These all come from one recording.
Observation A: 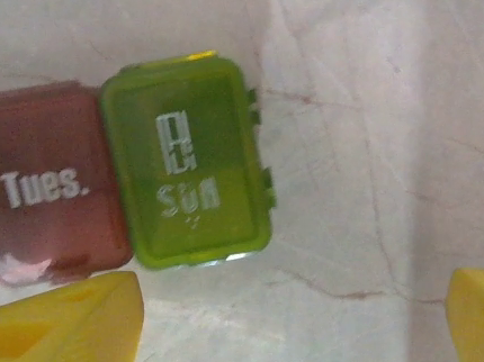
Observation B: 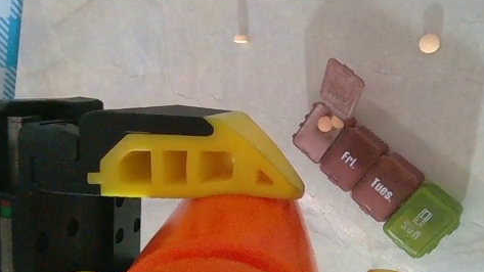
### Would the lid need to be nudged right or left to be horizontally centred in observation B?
left

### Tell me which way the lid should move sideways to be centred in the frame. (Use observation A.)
right

